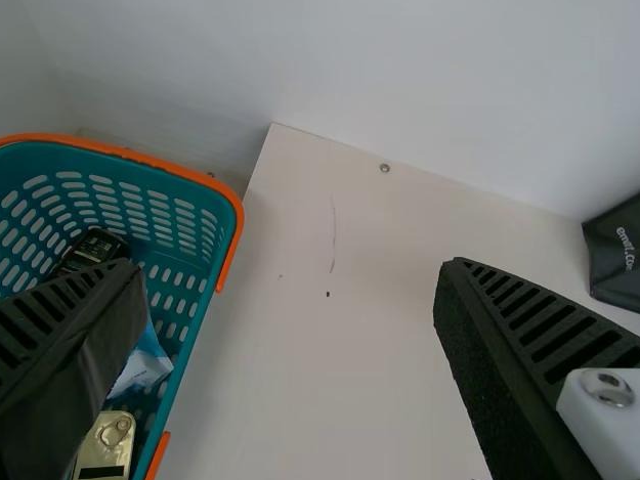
When you look at this picture and think about how far things are from the camera, which would you say is nearer, the surface at (57, 233) or the surface at (395, 420)?
the surface at (395, 420)
Can you see whether the surface at (132, 339) or the surface at (248, 385) is farther from the camera?
the surface at (248, 385)
Estimate the distance that separates the surface at (563, 35) and the surface at (205, 18). Measure in centimetres. Round it. Write numbers in words.
thirty-eight centimetres
